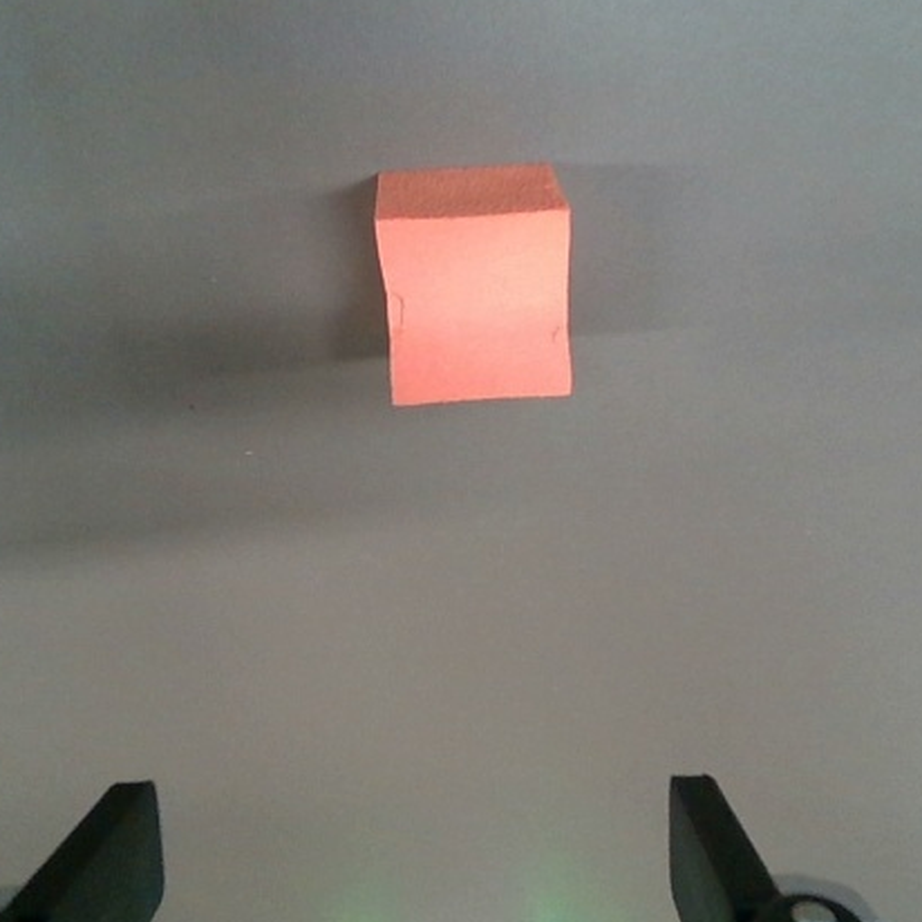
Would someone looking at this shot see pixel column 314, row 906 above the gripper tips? no
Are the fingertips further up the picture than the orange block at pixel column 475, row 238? no
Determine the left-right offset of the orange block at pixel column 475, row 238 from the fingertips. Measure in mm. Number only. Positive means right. 13
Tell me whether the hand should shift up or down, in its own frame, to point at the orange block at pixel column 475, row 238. up
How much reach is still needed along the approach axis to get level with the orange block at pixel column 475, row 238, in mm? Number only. 115
